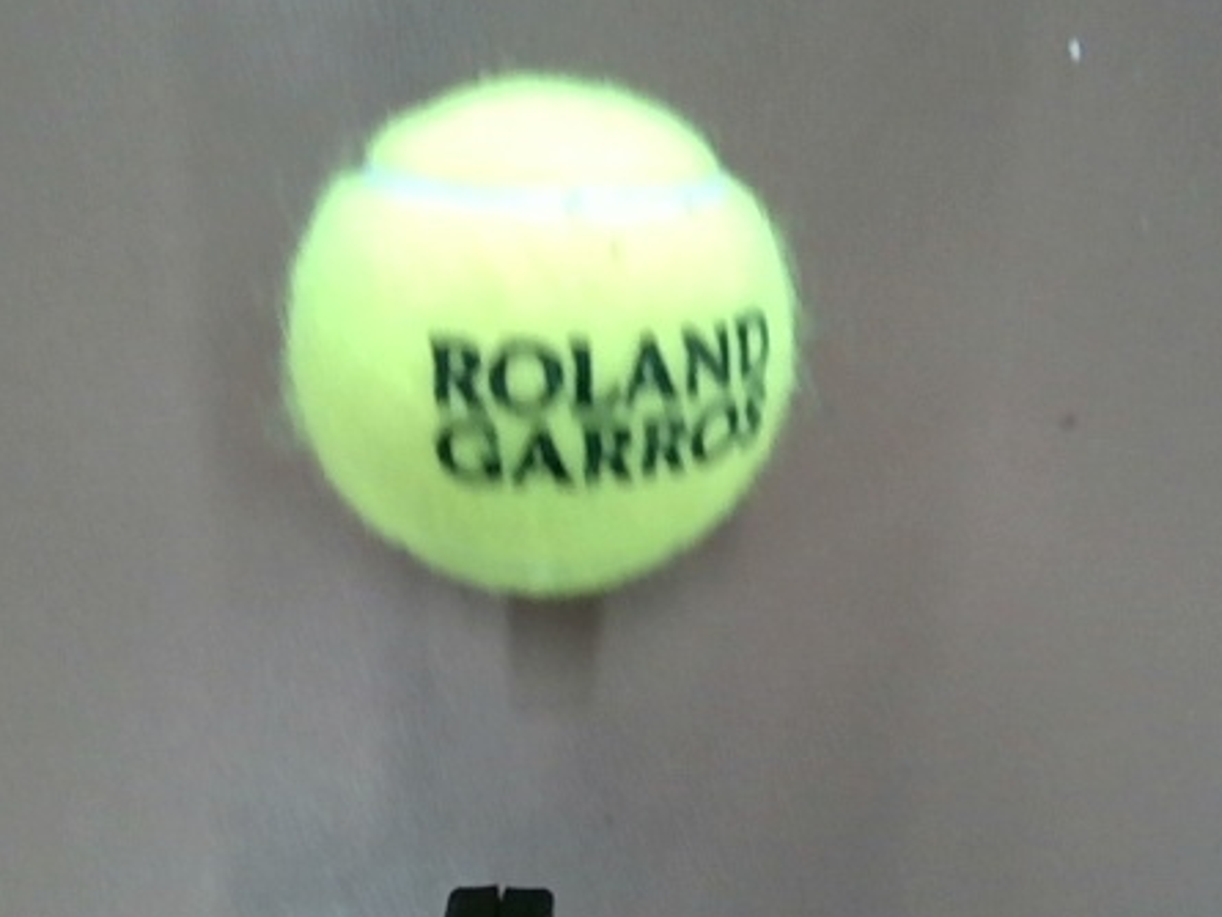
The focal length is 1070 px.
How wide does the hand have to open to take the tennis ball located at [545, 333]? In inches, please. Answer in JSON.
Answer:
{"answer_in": 2.7}
